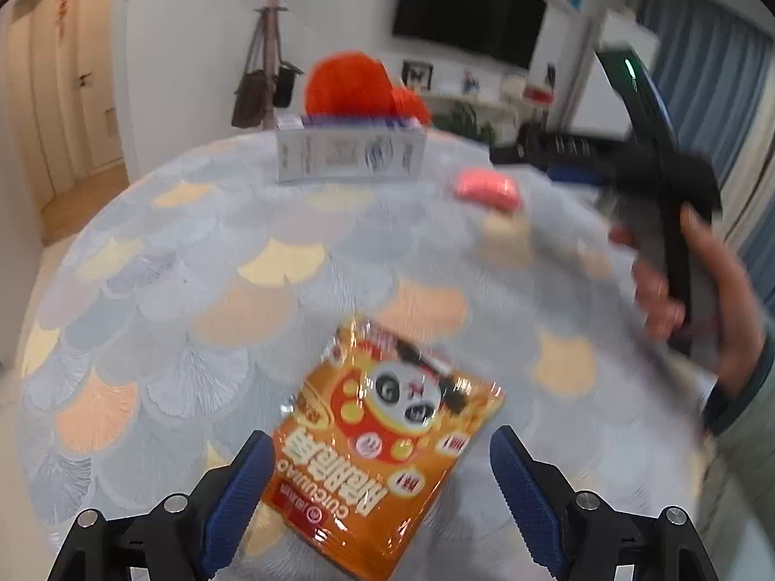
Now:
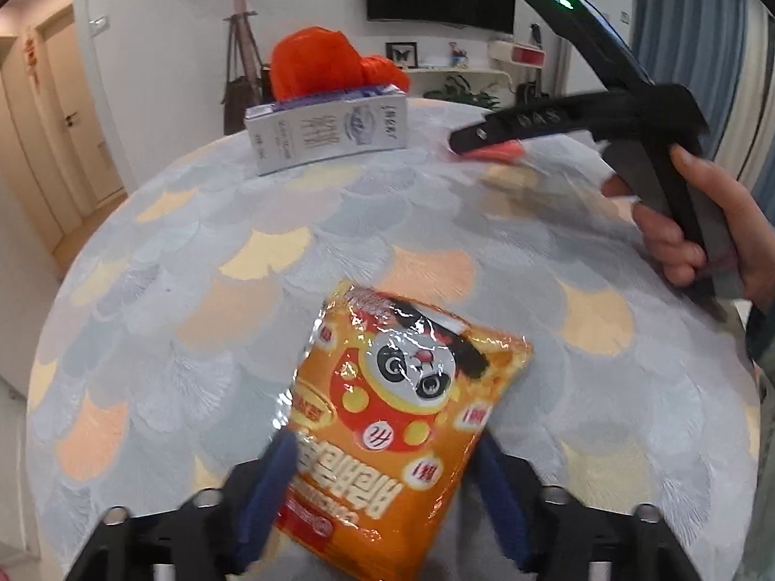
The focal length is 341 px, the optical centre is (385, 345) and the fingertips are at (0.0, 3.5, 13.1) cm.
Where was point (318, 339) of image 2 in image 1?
[330, 356]
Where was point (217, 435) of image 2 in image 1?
[229, 425]
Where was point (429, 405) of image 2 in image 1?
[414, 428]
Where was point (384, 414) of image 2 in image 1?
[376, 428]
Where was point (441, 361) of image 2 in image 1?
[429, 394]
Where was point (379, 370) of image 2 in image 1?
[376, 392]
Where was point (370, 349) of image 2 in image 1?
[371, 373]
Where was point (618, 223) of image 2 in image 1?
[602, 276]
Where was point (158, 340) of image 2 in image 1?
[173, 328]
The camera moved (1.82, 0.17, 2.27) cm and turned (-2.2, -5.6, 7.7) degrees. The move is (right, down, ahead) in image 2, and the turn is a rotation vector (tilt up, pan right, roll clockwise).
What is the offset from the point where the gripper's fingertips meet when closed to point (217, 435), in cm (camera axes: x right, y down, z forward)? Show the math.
In image 1: (229, 425)
Lens distortion: too large to triangulate
Depth by eye ≈ 12.7 cm
Right of the camera ≈ -7.1 cm
Down from the camera ≈ 3.7 cm
From the fingertips = (right, down, depth) − fingertips = (-7.1, 3.7, 12.7) − (0.0, 3.5, 13.1) = (-7.1, 0.2, -0.4) cm
Between the fingers? no
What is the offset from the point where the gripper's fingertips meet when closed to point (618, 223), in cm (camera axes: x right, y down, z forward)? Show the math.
In image 1: (602, 276)
Lens distortion: too large to triangulate
Depth by eye ≈ 20.3 cm
Right of the camera ≈ 17.8 cm
Down from the camera ≈ -9.3 cm
From the fingertips = (right, down, depth) − fingertips = (17.8, -9.3, 20.3) − (0.0, 3.5, 13.1) = (17.8, -12.8, 7.2) cm
Between the fingers? no
